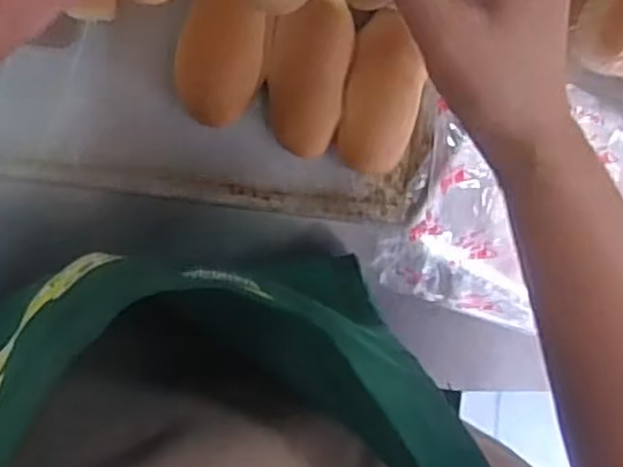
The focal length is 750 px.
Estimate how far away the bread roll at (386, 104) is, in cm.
41.1
